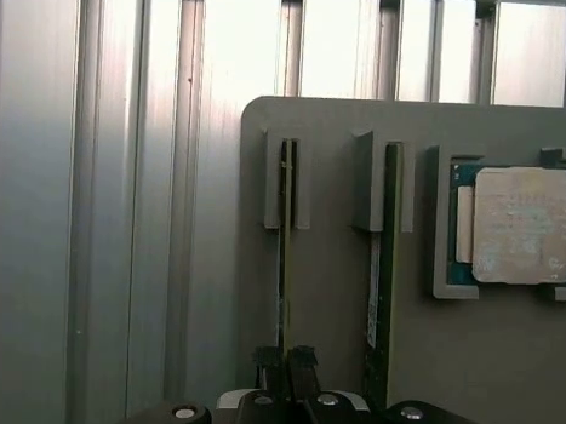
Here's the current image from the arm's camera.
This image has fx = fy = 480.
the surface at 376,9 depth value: 193 mm
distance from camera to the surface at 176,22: 186 mm
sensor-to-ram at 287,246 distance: 170 mm
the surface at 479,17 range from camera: 201 mm
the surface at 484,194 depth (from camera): 180 mm
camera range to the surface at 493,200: 180 mm
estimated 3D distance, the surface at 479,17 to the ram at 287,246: 127 mm
